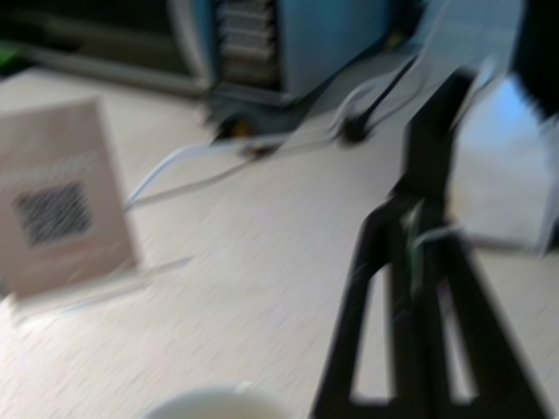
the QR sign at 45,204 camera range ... 17.6 in.
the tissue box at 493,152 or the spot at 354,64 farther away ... The spot at 354,64.
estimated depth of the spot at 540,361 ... 15.6 in.
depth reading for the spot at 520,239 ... 19.2 in.
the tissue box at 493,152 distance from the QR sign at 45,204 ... 14.2 in.
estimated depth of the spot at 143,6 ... 28.9 in.
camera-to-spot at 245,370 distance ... 16.2 in.
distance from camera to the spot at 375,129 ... 28.0 in.
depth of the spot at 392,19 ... 35.9 in.
